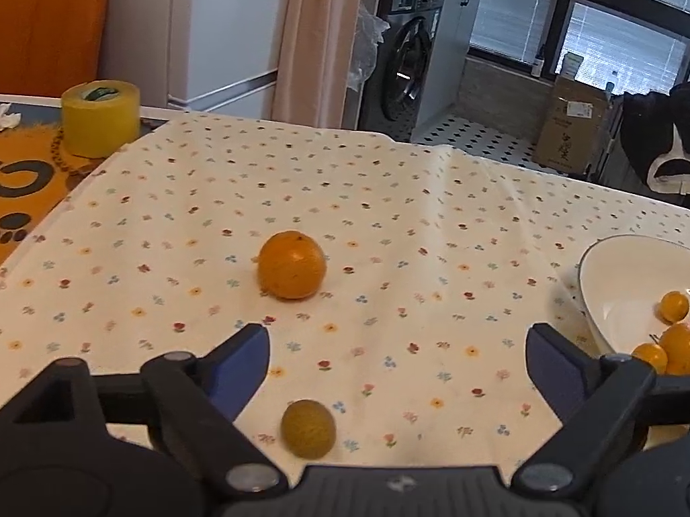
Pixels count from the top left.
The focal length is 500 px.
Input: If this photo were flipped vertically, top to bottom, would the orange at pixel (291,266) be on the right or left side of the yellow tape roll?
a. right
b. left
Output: a
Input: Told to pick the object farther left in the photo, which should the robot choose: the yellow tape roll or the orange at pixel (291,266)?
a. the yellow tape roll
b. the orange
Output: a
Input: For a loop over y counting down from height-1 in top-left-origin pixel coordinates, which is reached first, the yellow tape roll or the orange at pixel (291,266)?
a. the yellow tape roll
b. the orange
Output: b
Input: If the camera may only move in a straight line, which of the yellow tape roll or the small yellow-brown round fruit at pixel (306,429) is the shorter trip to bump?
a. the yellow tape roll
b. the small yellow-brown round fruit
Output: b
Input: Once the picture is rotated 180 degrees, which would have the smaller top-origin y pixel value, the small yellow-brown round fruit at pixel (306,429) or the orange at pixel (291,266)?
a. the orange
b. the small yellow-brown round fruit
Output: b
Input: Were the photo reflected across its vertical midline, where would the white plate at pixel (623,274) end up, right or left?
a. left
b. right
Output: a
